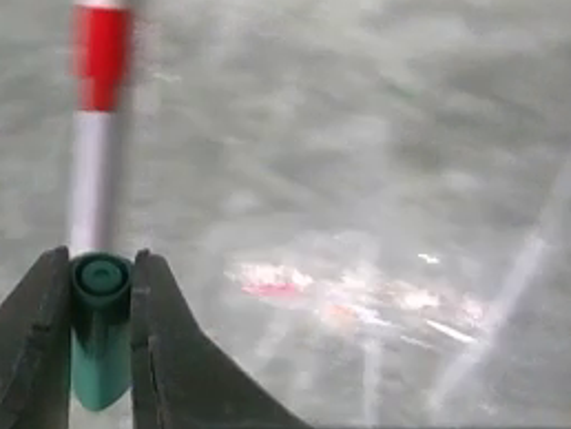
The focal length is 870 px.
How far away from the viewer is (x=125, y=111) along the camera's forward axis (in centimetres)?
28.2

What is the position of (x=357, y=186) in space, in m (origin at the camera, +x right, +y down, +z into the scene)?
(0.020, -0.008, 0.255)

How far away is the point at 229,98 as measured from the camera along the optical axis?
10.51 inches

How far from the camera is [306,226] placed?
0.863 feet

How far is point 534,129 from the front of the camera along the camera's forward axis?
0.235m

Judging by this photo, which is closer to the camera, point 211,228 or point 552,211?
point 552,211

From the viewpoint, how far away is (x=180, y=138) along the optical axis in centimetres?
27.5

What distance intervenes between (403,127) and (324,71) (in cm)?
2.8

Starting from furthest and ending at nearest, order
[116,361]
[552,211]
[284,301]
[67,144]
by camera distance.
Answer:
[67,144] → [284,301] → [552,211] → [116,361]

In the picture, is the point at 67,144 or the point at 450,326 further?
the point at 67,144

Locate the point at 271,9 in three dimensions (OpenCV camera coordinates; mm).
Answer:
(-4, -61, 258)

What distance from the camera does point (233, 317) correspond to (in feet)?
0.907

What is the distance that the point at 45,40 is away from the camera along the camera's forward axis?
0.954ft

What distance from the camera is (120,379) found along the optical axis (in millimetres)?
157

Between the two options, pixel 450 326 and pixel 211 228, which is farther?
pixel 211 228

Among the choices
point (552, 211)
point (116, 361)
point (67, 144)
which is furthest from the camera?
point (67, 144)

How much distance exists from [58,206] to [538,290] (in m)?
0.156

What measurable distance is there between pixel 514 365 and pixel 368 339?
0.040m

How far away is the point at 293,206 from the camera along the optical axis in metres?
0.264

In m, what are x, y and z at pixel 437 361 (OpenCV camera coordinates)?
(0.041, 0.040, 0.253)

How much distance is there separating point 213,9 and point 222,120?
0.034 metres

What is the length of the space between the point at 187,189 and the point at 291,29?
0.060 meters

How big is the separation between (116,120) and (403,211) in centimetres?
9.8
